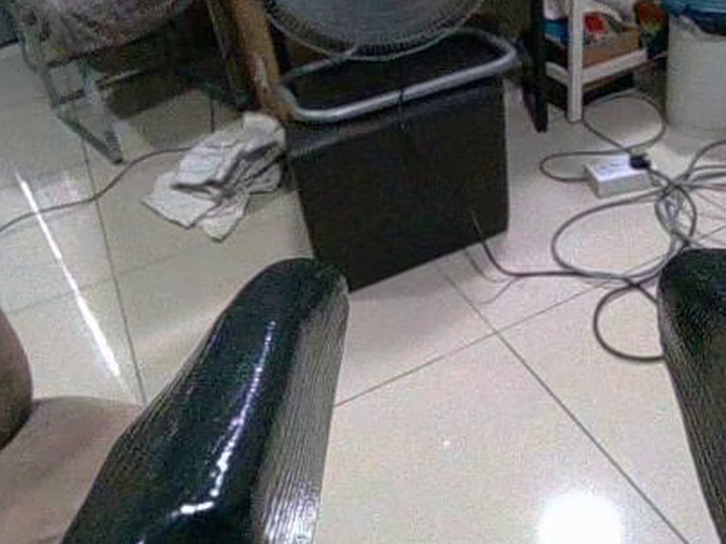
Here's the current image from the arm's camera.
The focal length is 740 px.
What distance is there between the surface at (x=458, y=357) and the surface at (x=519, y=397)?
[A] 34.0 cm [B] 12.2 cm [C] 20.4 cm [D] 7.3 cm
B
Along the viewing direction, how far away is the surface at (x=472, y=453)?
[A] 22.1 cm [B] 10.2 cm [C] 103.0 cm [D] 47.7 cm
C
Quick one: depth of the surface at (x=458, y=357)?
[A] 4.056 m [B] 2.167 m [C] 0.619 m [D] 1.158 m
D
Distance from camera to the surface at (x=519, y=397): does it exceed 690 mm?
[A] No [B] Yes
B
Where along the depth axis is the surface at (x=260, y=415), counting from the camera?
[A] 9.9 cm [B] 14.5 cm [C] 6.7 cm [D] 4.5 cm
C
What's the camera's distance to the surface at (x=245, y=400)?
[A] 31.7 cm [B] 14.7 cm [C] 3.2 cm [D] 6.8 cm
D
